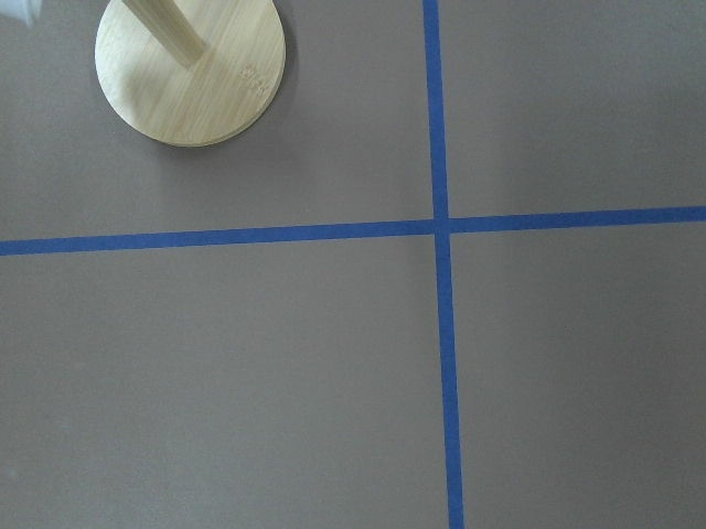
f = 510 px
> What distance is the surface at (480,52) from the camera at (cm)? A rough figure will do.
Estimated at 34 cm.
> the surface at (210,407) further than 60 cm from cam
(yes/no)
No.
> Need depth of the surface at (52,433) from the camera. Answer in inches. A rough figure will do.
Looks like 14 in.
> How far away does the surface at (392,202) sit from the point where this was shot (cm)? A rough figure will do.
Roughly 34 cm from the viewpoint.
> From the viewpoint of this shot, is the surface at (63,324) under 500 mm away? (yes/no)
Yes.
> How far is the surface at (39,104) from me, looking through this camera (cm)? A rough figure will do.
It's about 35 cm away.
